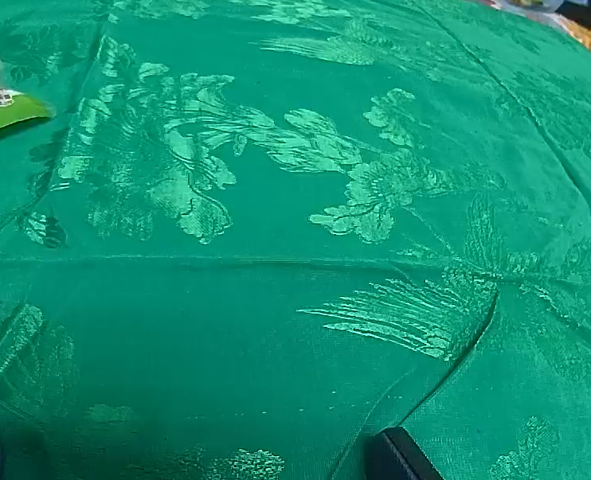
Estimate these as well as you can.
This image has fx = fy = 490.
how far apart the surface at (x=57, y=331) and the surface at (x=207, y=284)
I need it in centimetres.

~4.6 cm.

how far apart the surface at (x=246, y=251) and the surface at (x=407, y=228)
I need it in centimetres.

~6.0 cm.

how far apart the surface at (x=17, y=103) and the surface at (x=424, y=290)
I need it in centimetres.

~18.0 cm.

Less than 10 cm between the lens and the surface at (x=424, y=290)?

No.

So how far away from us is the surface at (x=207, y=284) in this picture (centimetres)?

~14.3 cm.

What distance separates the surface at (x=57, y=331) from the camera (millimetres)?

~123 mm.

